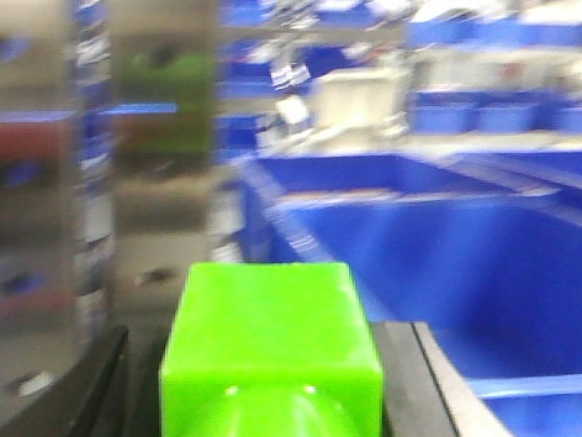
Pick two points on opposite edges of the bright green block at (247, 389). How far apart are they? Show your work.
Actual size ≈ 3.2 cm
Edge pixels: (162, 389), (381, 389)
Size in pixels = 381 - 162 = 219 px
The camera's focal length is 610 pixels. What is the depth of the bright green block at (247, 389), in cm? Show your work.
Depth = focal length · actual size / size in pixels = 610 · 3.2 / 219 = 8.9 cm
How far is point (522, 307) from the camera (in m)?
0.698
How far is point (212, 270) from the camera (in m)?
0.116
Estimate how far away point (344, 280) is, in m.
0.113
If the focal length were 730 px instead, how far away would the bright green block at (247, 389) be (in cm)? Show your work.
Depth = focal length · actual size / size in pixels = 730 · 3.2 / 219 = 10.7 cm
